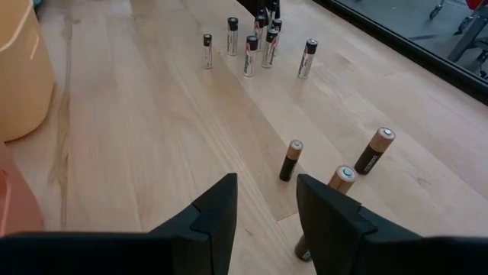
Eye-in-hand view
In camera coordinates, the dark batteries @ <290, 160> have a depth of 188mm.
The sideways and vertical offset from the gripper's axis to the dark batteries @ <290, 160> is 23mm to the right and 25mm down.
